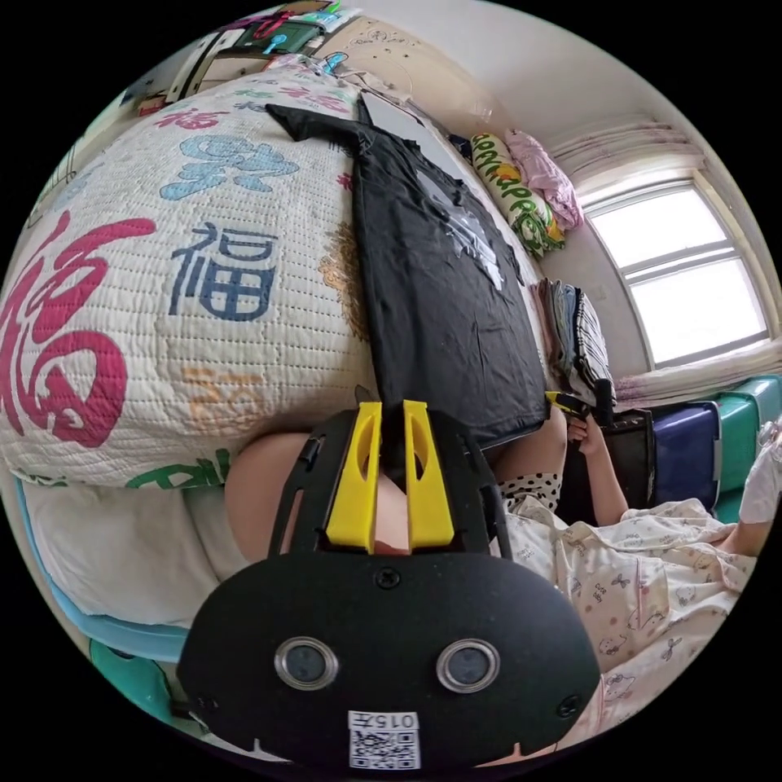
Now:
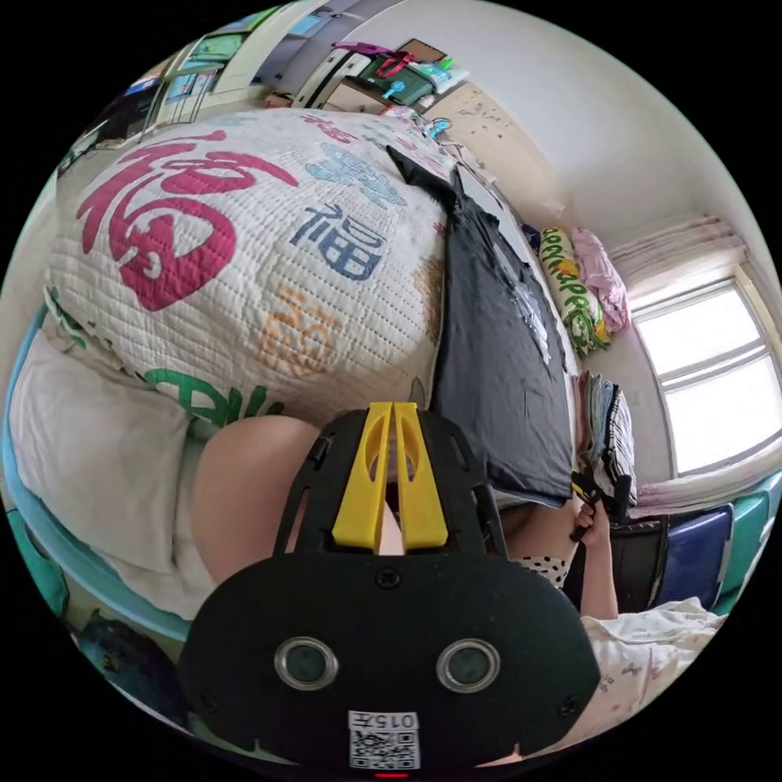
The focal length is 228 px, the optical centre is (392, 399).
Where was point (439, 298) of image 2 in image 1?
[358, 279]
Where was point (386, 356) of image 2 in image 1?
[318, 382]
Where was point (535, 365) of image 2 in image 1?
[486, 298]
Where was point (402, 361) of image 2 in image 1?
[337, 378]
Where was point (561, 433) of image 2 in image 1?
[527, 358]
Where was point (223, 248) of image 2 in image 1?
[114, 368]
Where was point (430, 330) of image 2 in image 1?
[357, 328]
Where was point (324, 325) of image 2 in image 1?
[244, 386]
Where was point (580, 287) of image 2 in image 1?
[524, 191]
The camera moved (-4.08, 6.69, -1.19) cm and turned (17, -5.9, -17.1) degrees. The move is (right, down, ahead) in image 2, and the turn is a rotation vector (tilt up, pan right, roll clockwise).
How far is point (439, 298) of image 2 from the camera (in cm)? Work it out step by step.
In image 1: (358, 279)
Lens distortion: too large to triangulate
Depth ≈ 27.3 cm
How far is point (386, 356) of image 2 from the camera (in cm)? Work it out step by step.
In image 1: (318, 382)
Lens distortion: small
With the camera's turn undone = (318, 382) rotated by (-17, 5.9, 17.1) degrees = (341, 432)
Shift in y = 432 - 356 = 76 px
Pixels from centre = 432 - 399 = 33 px
Depth = (focal length * move down - pixels from centre * move ahead) / shift = (228 * 6.69 - 33 * (-1.19)) / 76 = (1525.32 - (-39.27)) / 76 = 1564.59 / 76 = 20.6 cm
